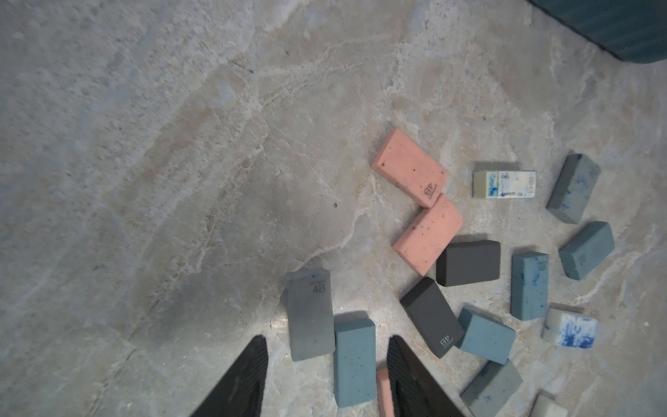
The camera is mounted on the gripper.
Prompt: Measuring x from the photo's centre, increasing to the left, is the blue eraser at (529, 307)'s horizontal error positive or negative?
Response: Negative

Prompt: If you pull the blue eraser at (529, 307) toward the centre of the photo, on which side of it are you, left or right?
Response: Left

